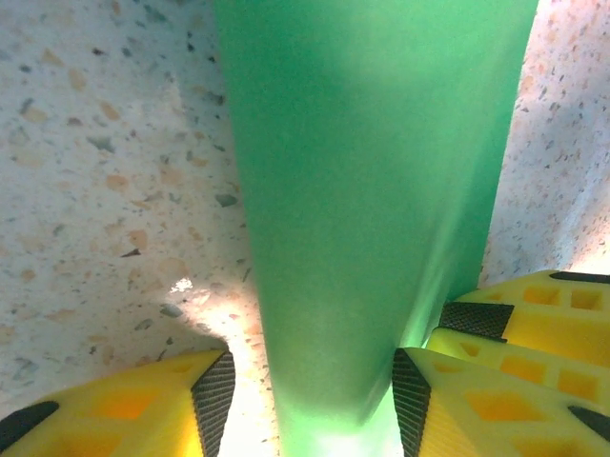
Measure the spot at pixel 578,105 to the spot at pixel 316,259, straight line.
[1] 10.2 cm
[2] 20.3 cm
1
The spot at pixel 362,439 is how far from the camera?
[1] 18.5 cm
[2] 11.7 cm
2
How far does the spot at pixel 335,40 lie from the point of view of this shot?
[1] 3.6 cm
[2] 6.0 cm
2
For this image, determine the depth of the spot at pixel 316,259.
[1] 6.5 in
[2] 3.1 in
2
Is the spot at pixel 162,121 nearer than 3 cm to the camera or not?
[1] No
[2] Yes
1
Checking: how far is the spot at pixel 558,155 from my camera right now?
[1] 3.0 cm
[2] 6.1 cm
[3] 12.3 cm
3
